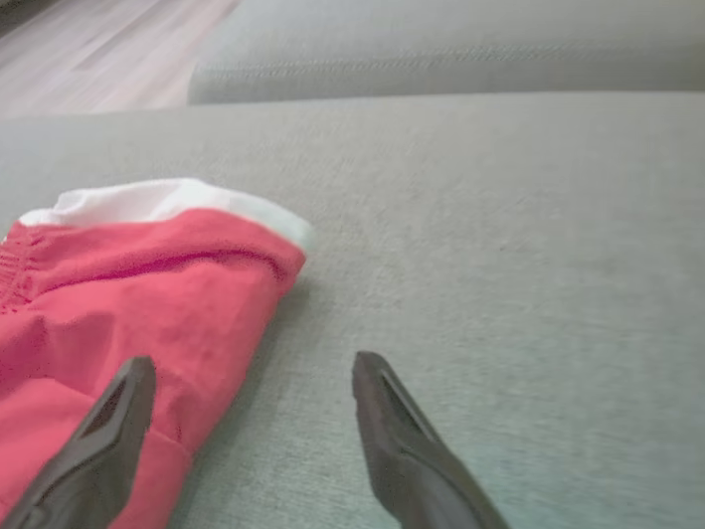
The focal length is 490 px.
(1) how far away is point 307,382 from the camera in this shot
Use centimetres. Return JSON.
Solution: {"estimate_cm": 17.7}
(2) which one is more distant point 413,145 or point 111,320
Return JSON.
Solution: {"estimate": "point 413,145"}
(3) How far off is point 634,521 from whoever took this picture (centimetres)? Return JSON.
Solution: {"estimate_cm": 14.0}
(4) Which one is more in the foreground, point 205,256 or point 49,74? Return JSON.
Solution: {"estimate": "point 205,256"}
